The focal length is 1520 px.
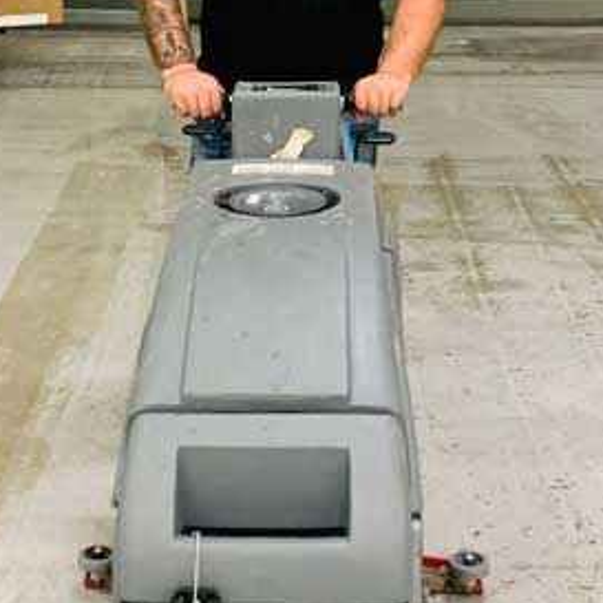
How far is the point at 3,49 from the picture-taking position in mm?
6462

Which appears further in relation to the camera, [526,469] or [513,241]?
[513,241]

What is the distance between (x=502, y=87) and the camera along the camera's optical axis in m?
5.82

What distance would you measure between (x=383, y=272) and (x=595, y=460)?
114 cm

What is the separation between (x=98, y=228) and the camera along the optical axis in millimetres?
3897

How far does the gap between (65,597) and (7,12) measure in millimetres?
3918

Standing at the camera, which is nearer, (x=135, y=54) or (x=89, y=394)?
(x=89, y=394)

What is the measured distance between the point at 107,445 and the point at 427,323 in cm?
89

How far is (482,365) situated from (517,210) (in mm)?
1177

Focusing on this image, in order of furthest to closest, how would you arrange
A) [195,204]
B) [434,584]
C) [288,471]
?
[434,584]
[195,204]
[288,471]

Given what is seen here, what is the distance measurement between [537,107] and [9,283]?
2.58 meters

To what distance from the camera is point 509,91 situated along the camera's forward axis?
573cm

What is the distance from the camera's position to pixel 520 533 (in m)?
2.33

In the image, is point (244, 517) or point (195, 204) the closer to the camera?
point (244, 517)

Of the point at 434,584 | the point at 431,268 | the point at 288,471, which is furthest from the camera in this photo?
the point at 431,268

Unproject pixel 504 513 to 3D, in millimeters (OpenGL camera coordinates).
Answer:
(321, -335, -2394)

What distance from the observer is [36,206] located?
4.11 m

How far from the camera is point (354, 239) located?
158cm

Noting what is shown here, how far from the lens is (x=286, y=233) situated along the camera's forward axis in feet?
5.20

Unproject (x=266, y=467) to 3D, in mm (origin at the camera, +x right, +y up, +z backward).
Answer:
(-32, -150, -1378)

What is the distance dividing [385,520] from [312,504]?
0.25ft

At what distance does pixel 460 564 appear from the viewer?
2136mm

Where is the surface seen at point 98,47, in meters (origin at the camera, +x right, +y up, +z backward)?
(-0.87, 1.08, -6.57)
